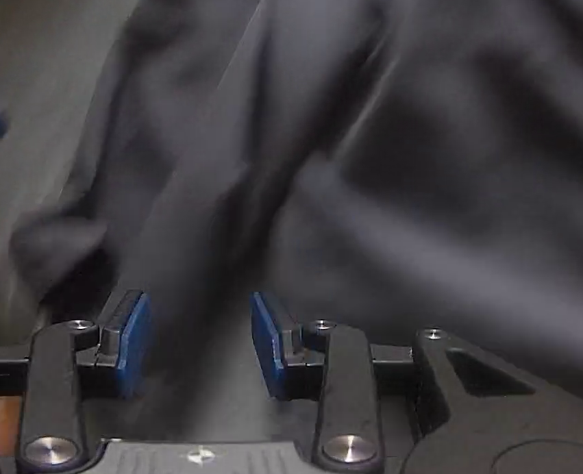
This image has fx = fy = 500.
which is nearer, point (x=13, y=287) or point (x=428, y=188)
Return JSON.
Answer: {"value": "point (x=428, y=188)"}
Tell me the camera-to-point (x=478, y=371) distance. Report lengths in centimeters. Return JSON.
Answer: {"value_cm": 8.5}
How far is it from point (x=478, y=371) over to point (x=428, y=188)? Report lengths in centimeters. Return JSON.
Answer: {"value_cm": 13.0}
